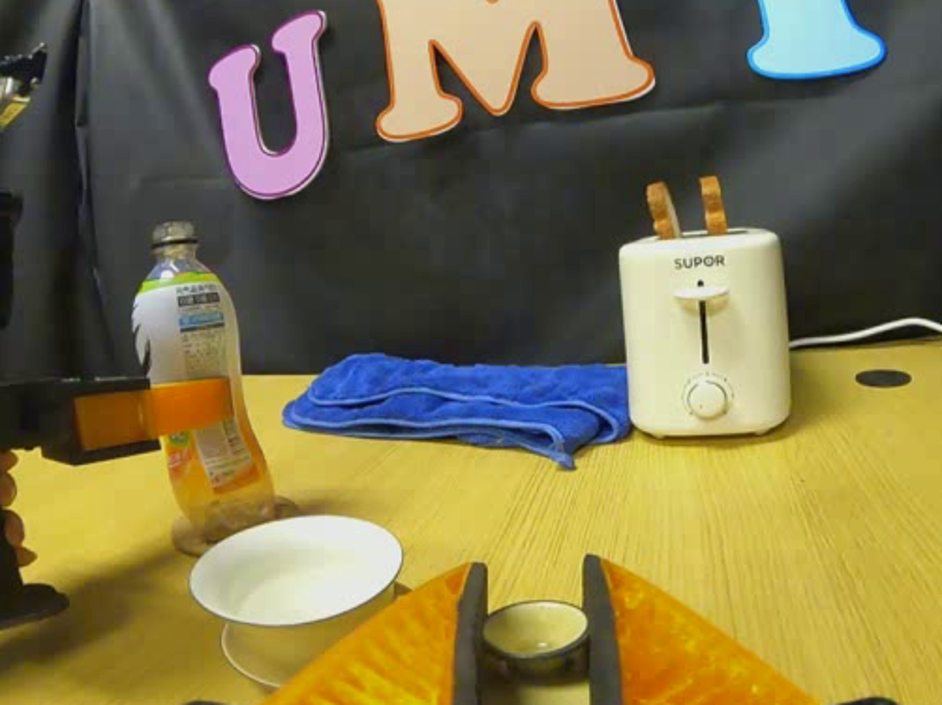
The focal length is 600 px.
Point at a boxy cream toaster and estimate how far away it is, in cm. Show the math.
Pixel: (697, 278)
Edges: (621, 312), (784, 303)
Apparent size = √((784 − 621)² + (312 − 303)²) = 163 px
True size ≈ 12.1 cm
Distance = focal length × true size / apparent size = 600 × 12.1 / 163 = 44.5 cm
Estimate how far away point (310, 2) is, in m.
0.805
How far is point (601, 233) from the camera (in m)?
0.749
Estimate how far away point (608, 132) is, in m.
0.717
